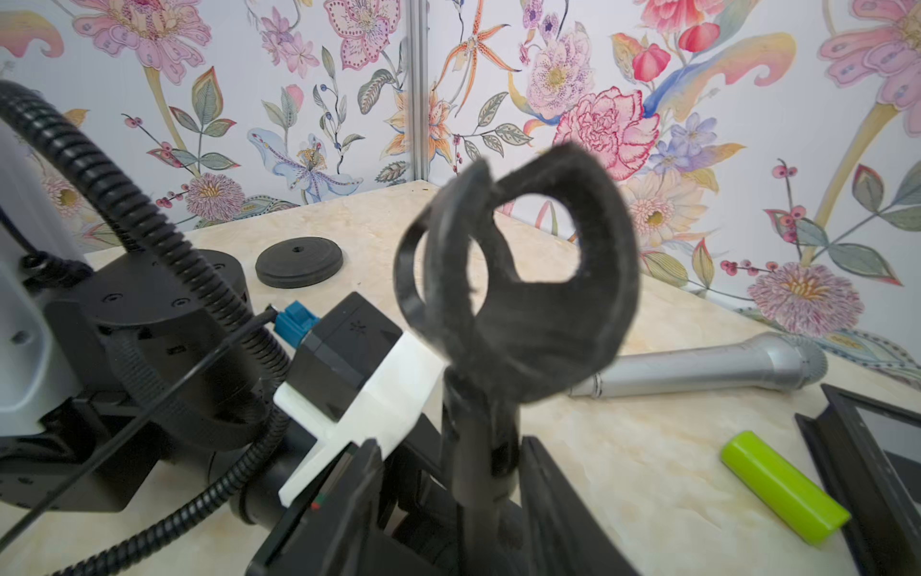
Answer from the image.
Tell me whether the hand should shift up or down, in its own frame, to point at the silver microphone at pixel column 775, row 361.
Down
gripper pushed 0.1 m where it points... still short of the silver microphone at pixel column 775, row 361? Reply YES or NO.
YES
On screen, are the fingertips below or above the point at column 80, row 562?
Above
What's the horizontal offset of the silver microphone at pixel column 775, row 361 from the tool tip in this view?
Right by 286 mm
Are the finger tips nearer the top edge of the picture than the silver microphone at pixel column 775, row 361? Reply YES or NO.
NO
